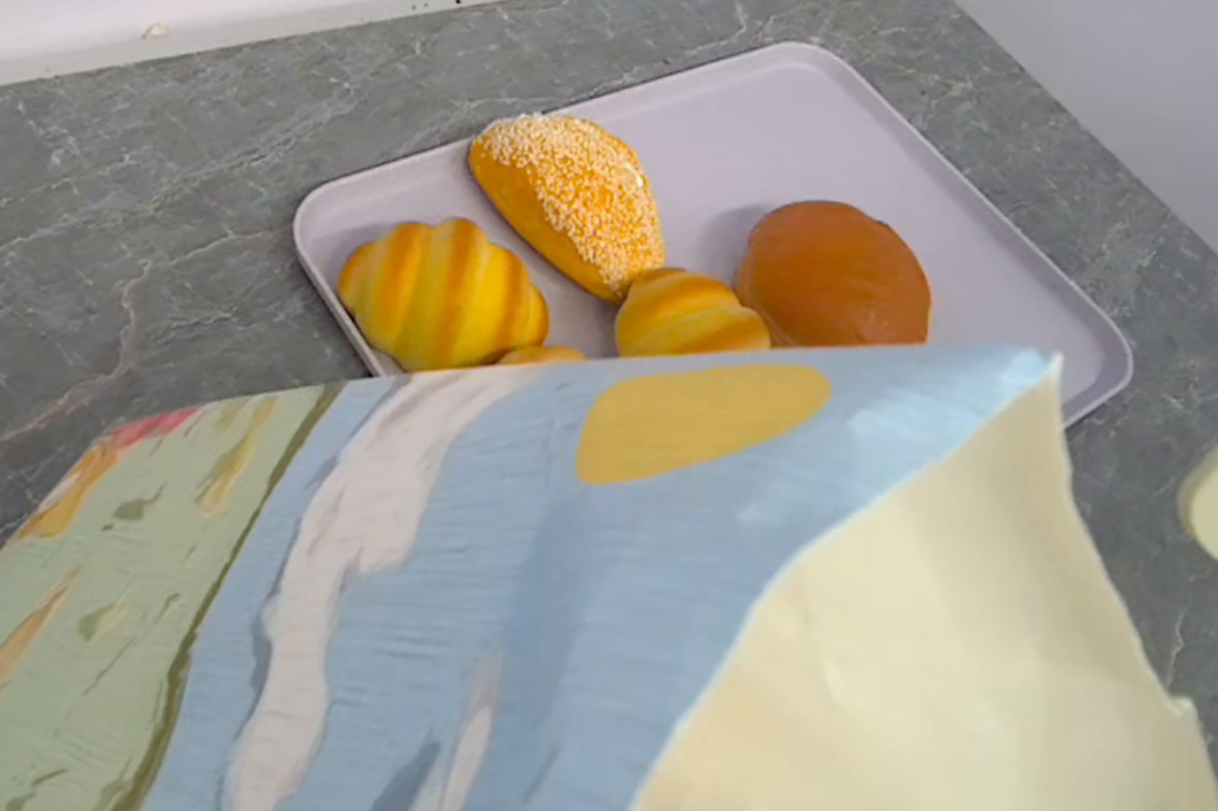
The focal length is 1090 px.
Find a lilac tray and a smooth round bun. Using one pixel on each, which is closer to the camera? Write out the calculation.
Lilac tray: pixel (757, 129), depth: about 62.9 cm
Smooth round bun: pixel (831, 278), depth: about 51.2 cm
Compare the depths: 51.2 < 62.9
Answer: smooth round bun
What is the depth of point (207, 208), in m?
0.514
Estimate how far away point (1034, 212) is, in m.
0.650
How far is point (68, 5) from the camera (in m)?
0.557
